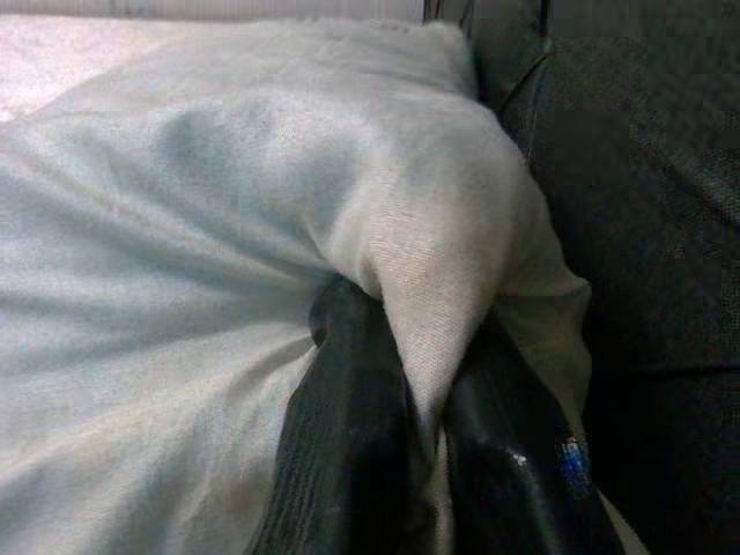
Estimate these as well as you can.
Prompt: Tell me the distance between the camera and the point at x=228, y=503. Answer in centimeters.
Response: 7.7

Prompt: What's the distance to the point at x=559, y=287 from the camera position, in centimeters?
Response: 11.9

Prompt: Find the depth of the point at x=34, y=220. Answer in centimeters.
Response: 10.8

Prompt: The point at x=143, y=340 nearer to the lens than the point at x=57, y=497? Return a boolean.
Response: False

Prompt: Give me the difference in range between the point at x=242, y=197 and the point at x=318, y=416, the first being farther. Answer in centimeters.
Response: 3.0

Prompt: Can you measure the point at x=242, y=197 to the point at x=318, y=416, in centimeters?
Response: 4.8

